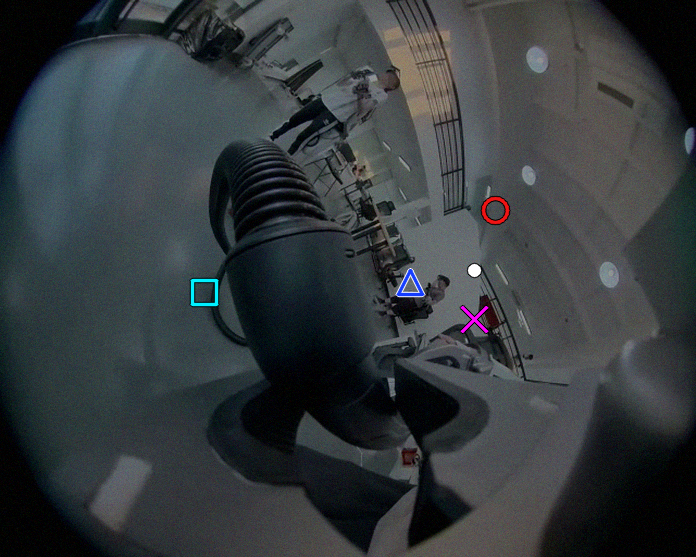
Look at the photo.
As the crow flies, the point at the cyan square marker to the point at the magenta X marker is 4.9 m.
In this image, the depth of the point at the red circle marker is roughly 4.8 m.
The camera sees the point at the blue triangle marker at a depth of 4.6 m.
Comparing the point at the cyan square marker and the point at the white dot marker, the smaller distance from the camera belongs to the point at the cyan square marker.
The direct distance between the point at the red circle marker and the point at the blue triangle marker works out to 4.7 m.
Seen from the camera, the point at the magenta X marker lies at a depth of 3.5 m.
